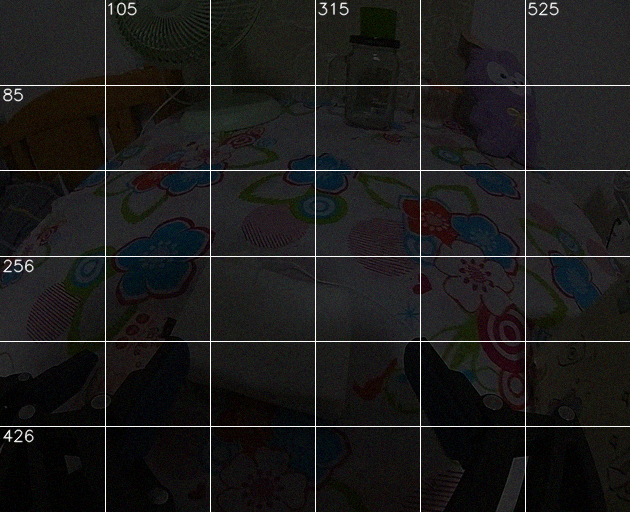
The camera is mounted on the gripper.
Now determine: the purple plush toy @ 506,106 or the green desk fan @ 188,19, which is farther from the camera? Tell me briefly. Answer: It would be the purple plush toy.
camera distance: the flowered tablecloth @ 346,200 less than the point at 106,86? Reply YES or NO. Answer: YES
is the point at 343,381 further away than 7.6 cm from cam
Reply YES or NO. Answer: YES
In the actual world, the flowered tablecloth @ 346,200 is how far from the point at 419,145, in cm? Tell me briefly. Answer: It's about 19 cm.
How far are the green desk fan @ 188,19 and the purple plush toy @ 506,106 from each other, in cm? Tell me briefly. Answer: roughly 45 cm
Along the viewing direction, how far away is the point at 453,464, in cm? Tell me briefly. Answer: Its depth is about 11 cm.
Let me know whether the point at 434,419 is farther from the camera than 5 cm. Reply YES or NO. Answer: YES
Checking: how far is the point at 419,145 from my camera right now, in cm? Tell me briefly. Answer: I'd estimate 37 cm.
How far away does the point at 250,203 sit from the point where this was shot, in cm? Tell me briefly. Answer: It's roughly 25 cm from the lens.
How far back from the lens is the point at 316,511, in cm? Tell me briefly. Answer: I'd say 9 cm.
